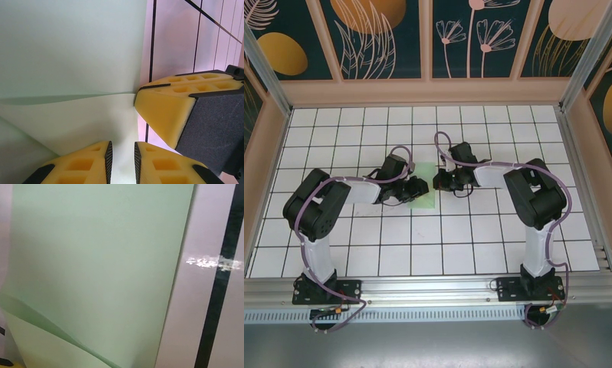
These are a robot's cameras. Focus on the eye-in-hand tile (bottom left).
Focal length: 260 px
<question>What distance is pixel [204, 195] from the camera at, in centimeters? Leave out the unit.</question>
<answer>7.5</answer>
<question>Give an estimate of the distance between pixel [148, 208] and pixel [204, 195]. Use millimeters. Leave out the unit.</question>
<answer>18</answer>
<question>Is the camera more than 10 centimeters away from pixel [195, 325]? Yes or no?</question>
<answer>No</answer>
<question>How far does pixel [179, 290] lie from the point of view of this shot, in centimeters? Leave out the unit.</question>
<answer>8.2</answer>
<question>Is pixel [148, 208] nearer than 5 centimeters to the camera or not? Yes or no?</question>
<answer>No</answer>
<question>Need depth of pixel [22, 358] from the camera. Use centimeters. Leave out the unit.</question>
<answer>14.0</answer>
